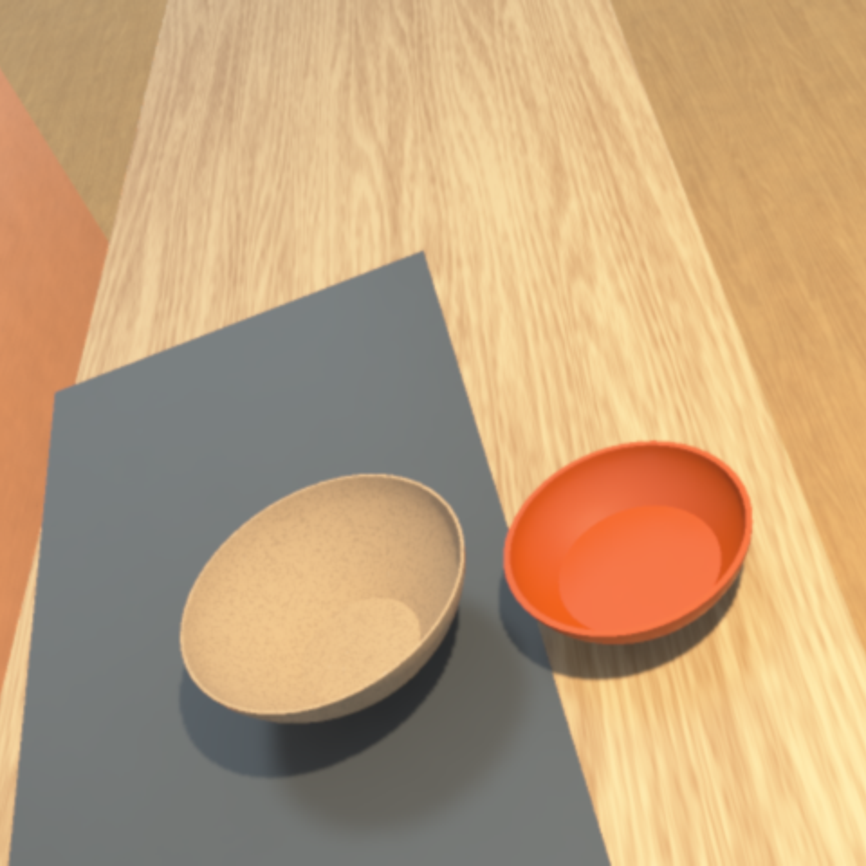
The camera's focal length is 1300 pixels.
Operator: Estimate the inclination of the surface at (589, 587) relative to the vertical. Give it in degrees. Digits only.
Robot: 90
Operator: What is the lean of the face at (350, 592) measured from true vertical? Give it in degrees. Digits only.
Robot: 51
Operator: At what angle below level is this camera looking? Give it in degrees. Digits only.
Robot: 39
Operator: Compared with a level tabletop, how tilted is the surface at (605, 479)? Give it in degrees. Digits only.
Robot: 57
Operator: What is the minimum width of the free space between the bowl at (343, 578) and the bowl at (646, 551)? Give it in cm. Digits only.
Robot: 2
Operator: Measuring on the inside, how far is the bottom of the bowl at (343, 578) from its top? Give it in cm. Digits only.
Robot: 6
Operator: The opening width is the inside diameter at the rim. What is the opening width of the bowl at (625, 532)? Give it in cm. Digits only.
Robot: 13
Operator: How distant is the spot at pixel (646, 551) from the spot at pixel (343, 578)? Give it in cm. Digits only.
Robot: 19
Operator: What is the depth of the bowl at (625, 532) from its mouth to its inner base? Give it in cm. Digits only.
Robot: 3
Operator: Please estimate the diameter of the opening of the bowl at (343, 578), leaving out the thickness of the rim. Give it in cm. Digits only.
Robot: 16
